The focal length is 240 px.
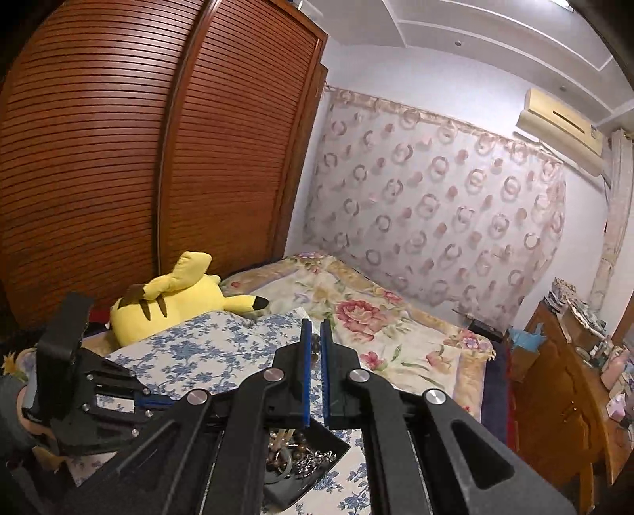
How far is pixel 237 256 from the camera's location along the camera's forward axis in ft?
4.072

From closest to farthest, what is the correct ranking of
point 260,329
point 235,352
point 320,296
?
point 235,352
point 260,329
point 320,296

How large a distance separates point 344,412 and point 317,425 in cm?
29.7

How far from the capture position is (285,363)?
0.292 ft

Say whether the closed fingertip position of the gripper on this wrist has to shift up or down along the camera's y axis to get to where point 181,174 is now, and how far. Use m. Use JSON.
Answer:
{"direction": "up", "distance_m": 0.381}

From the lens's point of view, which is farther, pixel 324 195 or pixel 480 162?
pixel 324 195

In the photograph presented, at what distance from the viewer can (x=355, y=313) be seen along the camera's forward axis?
119.3 centimetres

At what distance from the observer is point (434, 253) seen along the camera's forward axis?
1866 millimetres

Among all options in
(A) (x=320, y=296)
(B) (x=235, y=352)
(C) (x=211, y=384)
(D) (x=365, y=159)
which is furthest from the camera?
(D) (x=365, y=159)

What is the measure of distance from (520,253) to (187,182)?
2.233 metres

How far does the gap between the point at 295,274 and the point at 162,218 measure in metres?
0.757

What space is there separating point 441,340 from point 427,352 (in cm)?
16.6

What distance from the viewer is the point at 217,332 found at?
1.626 feet

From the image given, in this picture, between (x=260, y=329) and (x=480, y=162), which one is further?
(x=480, y=162)

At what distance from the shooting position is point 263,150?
107.2cm

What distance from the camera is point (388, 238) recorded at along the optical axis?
2.038 metres

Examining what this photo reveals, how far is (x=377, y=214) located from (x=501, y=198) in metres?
1.091

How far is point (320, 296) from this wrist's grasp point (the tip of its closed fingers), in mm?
1114

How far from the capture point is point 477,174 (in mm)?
1509

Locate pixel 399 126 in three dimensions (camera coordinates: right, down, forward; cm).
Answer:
(70.1, -118.5, 171.5)

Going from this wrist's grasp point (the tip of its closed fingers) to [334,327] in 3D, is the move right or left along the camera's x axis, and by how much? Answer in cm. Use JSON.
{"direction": "right", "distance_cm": 8.1}

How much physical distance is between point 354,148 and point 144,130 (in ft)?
5.804

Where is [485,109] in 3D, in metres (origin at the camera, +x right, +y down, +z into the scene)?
(1.372, -1.282, 1.296)

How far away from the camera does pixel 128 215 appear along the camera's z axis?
67.2cm

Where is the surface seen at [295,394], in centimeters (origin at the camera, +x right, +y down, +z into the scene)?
(-0.7, 4.3, 7.4)

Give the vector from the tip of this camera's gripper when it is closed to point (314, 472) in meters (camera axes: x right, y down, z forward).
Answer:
(-0.003, 0.256, 0.129)

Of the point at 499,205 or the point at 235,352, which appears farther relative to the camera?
the point at 499,205
